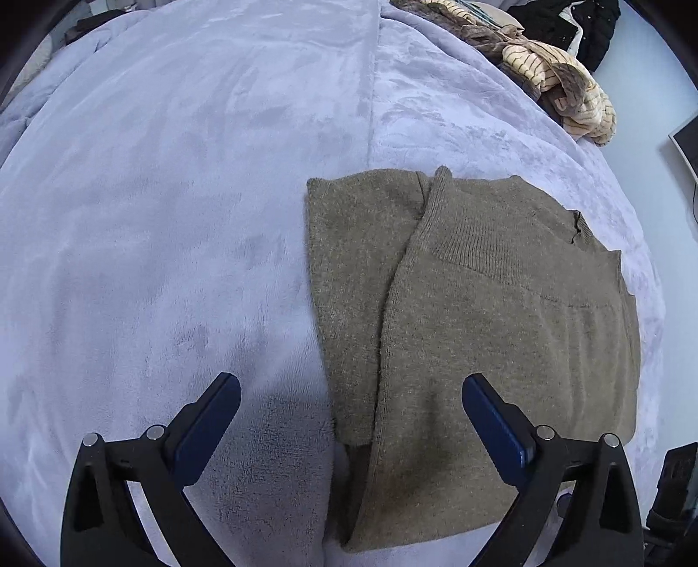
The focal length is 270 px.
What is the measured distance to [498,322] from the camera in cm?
17.0

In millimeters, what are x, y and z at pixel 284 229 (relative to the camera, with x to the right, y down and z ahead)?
(-45, -47, 179)

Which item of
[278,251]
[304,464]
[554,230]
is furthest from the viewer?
[554,230]

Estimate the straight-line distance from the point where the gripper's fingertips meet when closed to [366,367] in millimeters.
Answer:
24

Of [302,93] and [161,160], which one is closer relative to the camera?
[161,160]

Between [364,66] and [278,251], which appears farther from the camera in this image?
[364,66]

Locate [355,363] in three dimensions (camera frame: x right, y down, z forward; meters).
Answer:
(0.003, 0.038, 0.152)

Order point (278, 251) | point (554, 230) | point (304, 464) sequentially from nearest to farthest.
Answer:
point (304, 464) → point (278, 251) → point (554, 230)

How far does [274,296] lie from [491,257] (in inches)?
6.30

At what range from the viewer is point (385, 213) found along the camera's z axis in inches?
7.50

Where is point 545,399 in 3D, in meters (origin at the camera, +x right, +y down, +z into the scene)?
(0.159, 0.083, 0.165)

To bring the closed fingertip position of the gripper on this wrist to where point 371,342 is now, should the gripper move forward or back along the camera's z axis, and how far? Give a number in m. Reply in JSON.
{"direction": "forward", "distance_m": 0.028}

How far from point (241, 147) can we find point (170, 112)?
0.316ft

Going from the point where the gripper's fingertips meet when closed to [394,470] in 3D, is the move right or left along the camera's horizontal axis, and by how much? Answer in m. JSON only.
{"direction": "right", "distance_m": 0.026}

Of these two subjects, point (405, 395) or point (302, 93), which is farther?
point (302, 93)

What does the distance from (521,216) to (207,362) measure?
0.930ft

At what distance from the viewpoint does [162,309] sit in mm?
147

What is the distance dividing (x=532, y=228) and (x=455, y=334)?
0.482ft

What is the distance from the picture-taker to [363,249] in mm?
176

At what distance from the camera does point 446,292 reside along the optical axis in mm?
171

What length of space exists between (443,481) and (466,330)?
100 millimetres

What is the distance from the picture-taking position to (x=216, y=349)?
5.89 inches

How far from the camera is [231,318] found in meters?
0.157

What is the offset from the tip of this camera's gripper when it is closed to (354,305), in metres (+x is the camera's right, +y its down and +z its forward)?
(0.003, -0.029, 0.033)

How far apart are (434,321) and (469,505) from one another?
5.22 inches

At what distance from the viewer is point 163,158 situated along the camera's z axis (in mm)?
162

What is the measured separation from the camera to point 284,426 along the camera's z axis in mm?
141
